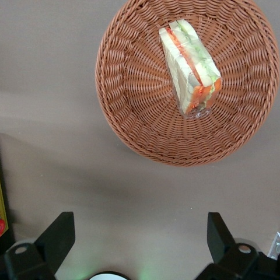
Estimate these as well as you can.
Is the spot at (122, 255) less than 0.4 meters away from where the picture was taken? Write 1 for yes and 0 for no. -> 0
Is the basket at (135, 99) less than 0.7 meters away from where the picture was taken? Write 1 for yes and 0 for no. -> 1
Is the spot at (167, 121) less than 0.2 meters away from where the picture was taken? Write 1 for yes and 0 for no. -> 0
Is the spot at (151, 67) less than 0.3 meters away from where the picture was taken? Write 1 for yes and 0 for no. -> 0
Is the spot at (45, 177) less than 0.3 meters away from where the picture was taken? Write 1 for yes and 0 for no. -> 0
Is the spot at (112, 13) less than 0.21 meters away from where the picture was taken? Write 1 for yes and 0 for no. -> 0
